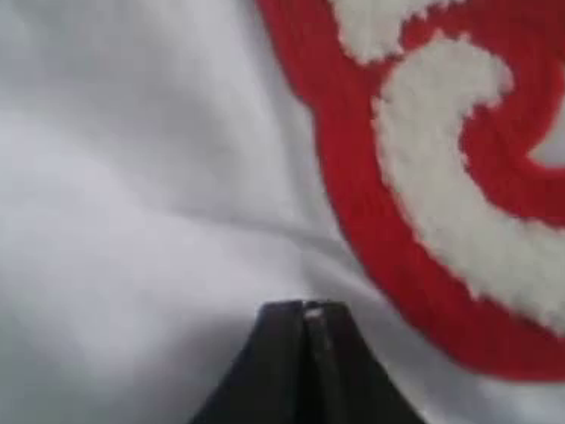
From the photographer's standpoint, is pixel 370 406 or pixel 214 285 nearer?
pixel 370 406

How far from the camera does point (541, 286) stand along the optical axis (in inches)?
5.48

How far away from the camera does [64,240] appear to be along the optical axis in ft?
0.470

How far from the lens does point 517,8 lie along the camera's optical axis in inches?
5.58

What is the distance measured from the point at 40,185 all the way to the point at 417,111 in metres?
0.074

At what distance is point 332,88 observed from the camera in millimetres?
143

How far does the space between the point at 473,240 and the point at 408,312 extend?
0.018 meters

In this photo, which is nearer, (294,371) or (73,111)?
(294,371)

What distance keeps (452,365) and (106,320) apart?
0.064 meters

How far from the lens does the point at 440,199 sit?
141 millimetres

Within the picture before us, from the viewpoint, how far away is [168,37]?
0.473 feet

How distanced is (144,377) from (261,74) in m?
0.061

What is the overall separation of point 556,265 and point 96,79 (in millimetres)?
94

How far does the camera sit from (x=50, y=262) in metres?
0.143

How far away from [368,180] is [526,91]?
0.035m

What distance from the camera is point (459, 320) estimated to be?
0.140 meters

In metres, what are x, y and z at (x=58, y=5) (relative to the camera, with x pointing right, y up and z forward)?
(-0.044, 0.040, 0.144)

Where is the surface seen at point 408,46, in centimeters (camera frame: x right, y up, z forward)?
(2.4, 3.2, 14.2)

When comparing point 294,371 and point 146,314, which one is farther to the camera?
point 146,314

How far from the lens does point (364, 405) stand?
86 mm

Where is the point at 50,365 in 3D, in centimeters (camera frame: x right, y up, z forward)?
(-4.3, -2.8, 14.2)
